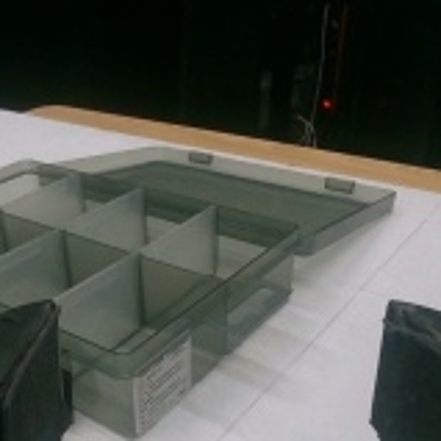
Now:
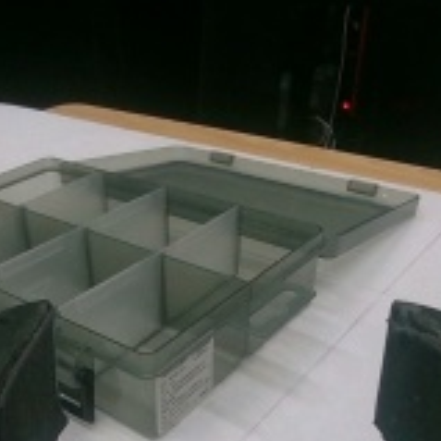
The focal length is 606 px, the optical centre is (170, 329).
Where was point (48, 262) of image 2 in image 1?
[25, 264]
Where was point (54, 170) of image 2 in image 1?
[31, 173]
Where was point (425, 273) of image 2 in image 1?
[402, 268]
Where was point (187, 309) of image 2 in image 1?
[165, 308]
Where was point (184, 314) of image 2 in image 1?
[162, 314]
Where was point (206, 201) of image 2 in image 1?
[184, 201]
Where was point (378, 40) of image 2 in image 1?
[357, 38]
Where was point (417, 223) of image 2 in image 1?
[393, 219]
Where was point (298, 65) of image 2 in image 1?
[278, 64]
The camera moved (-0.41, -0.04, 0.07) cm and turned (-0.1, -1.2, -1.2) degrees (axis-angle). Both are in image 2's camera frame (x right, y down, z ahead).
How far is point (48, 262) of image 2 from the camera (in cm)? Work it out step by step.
Same point in image 1: (25, 264)
Lens distortion: small
Corrected for the turn = (25, 264) rotated by (0.1, 1.2, 1.2) degrees = (40, 260)
Disparity in x = 40 - 48 = -8 px, too small to triangulate
Depth ≈ 28.5 cm
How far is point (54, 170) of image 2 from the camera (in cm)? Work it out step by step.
Same point in image 1: (31, 173)
Lens distortion: small
Corrected for the turn = (31, 173) rotated by (0.1, 1.2, 1.2) degrees = (48, 170)
Disparity in x = 48 - 54 = -6 px, too small to triangulate
Depth ≈ 38.5 cm
